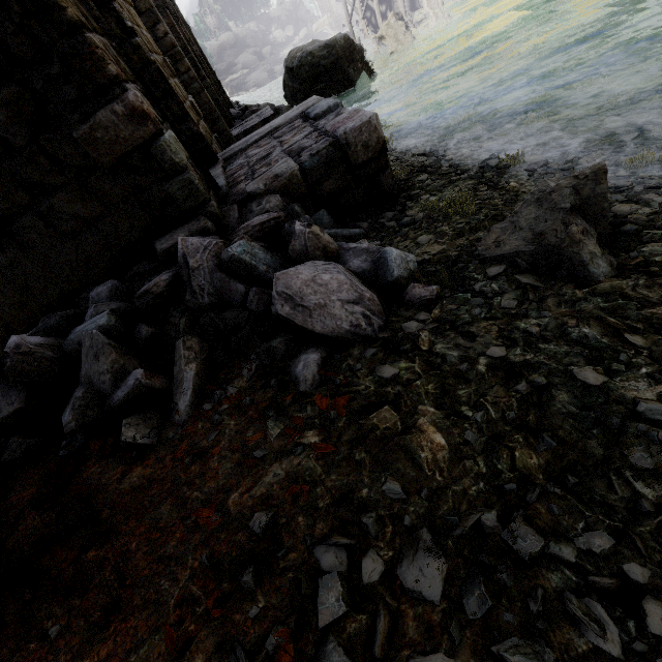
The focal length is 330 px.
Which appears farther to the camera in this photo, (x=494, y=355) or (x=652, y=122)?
(x=652, y=122)

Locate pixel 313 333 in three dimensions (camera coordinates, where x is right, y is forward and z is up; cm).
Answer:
(-14, 267, -2)

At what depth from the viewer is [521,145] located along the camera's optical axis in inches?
214

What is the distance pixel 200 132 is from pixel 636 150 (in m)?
6.48

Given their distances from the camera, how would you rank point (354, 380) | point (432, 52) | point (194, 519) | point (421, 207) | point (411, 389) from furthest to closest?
point (432, 52) → point (421, 207) → point (354, 380) → point (411, 389) → point (194, 519)

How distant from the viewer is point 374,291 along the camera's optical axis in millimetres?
2967

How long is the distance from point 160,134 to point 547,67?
10.3 meters

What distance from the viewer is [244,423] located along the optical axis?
7.32 feet

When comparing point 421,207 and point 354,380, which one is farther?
point 421,207

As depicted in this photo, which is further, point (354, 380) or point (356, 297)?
point (356, 297)

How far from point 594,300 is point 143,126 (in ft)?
13.9

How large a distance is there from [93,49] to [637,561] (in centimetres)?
498

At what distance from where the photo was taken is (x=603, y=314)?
2197 millimetres

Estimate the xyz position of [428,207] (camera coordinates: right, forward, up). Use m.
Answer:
(1.26, 4.28, 1.60)

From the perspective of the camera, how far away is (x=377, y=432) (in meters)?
1.92

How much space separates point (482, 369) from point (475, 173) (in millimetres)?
4109

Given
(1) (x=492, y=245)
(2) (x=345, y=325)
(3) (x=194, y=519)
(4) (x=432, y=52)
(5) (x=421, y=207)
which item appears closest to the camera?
(3) (x=194, y=519)

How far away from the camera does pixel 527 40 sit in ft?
39.2

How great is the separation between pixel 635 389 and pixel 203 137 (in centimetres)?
689

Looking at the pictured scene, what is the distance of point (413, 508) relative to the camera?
155 cm

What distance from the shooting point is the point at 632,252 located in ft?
8.45

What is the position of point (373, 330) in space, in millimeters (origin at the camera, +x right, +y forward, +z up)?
(332, 2559, 4)

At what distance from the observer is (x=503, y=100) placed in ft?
27.5
